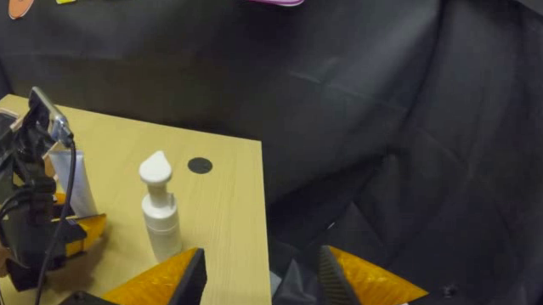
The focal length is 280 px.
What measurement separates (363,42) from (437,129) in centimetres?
32.7

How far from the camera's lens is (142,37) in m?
0.591

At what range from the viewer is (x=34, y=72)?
1.896 ft

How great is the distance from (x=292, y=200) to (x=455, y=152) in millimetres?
575

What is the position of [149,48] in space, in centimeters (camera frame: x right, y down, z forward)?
(-30.4, -30.2, 61.2)

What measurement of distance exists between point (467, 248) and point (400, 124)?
0.463 meters

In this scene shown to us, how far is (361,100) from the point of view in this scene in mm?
753

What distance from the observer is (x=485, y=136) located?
51.7cm

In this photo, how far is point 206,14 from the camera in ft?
1.879

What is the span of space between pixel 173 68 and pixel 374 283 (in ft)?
2.283

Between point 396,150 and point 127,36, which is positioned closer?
point 127,36

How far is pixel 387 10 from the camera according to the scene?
0.598 metres

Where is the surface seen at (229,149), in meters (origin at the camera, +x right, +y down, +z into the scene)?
(-0.108, -0.011, 0.721)

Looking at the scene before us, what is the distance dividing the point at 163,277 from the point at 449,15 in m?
0.863

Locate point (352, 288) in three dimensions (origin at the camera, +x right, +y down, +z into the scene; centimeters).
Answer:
(3.4, 6.3, 9.8)

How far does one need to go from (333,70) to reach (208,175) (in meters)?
0.437

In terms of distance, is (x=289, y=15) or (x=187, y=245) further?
(x=289, y=15)

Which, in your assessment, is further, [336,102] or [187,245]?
[336,102]

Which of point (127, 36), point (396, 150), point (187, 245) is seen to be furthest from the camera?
point (396, 150)

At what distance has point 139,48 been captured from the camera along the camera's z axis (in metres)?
0.609

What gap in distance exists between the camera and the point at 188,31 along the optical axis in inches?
23.41

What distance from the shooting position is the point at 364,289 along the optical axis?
3.87 inches

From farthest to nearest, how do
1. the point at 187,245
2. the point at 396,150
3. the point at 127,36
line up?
the point at 396,150 > the point at 127,36 > the point at 187,245
